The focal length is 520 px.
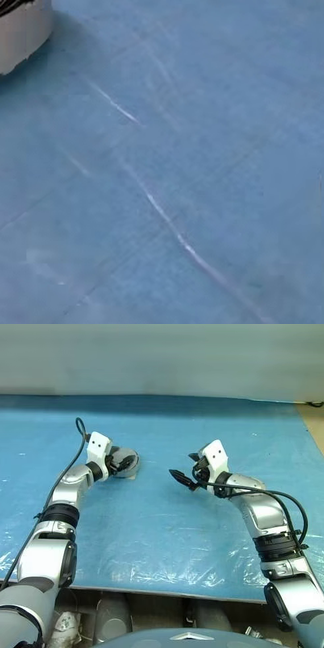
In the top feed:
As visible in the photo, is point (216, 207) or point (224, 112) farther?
point (224, 112)

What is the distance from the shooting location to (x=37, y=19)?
0.216 m

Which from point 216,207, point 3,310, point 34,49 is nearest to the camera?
point 3,310

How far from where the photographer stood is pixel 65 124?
0.211 m

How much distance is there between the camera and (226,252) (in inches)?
7.08

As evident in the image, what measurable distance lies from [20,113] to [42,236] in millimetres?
61

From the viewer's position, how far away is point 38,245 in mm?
174

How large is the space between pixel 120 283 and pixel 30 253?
3.1 centimetres

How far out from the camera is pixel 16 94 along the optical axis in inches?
8.68

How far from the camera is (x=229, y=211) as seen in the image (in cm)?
19.1

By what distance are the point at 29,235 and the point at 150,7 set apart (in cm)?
14.8

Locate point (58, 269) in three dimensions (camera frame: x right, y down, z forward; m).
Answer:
(-0.034, 0.035, 0.169)

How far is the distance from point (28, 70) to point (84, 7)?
0.190ft

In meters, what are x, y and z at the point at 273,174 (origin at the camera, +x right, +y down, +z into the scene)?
(0.042, 0.005, 0.205)

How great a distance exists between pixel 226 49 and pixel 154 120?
6.2cm

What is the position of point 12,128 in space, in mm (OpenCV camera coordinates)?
(-61, -13, 207)

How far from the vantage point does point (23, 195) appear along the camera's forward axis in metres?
0.187

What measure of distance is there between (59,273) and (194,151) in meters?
0.072

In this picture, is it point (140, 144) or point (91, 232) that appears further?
point (140, 144)

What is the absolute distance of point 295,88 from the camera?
0.239 meters

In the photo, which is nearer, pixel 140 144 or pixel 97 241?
pixel 97 241

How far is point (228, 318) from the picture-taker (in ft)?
0.542

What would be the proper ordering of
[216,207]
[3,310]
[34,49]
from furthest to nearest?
[34,49], [216,207], [3,310]
